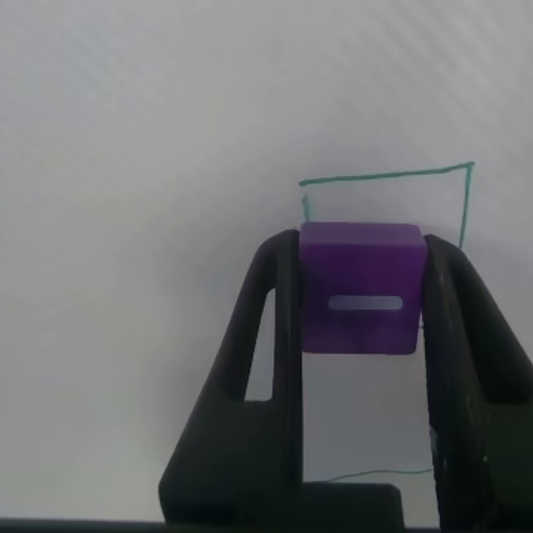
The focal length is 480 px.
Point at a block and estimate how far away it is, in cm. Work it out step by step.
Location: (360, 286)
Edge pixels: (363, 222), (363, 353)
Span in pixels = 353 − 222 = 131 px
Physical span ≈ 3.3 cm
Depth = focal length × physical span / span in pixels = 480 × 3.3 / 131 = 12.1 cm
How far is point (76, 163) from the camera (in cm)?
13.2
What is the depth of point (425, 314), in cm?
11.2
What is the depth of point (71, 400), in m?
0.169
